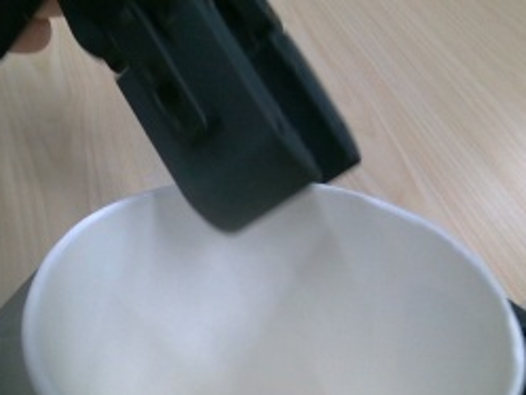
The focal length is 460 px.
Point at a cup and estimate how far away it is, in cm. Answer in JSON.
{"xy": [275, 364], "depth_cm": 10.2}
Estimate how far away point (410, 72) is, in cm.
33.0
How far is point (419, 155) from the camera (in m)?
0.28
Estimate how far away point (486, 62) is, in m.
0.36
